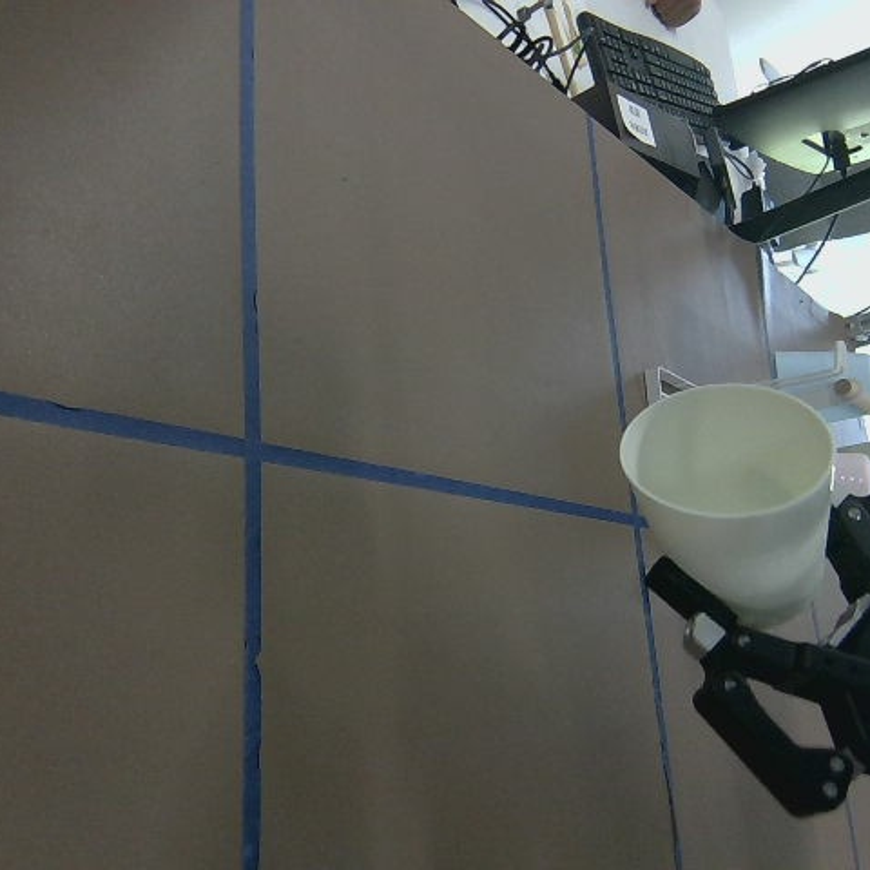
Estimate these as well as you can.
How much jaw opening does the cup require? Answer in a sentence.
From the image, the width of the cup is estimated at 6.9 centimetres.
How far off is the cup from whoever took this picture? Answer in a sentence.
The cup sits 35.6 centimetres from the camera.
